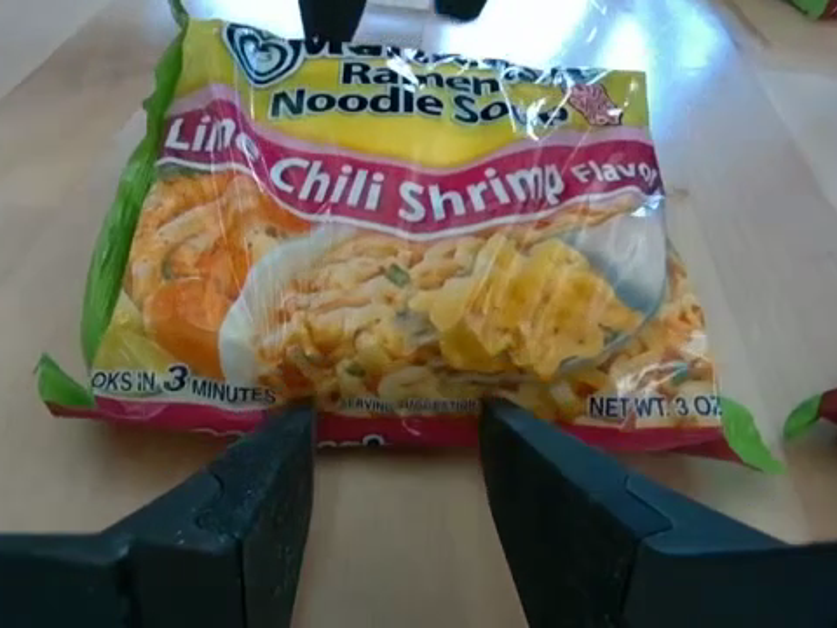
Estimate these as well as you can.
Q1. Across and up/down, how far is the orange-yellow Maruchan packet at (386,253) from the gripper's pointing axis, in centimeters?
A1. left by 0.2 centimeters; up by 2.9 centimeters

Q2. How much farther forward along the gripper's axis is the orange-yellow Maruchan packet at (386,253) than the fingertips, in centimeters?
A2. 1.3 centimeters

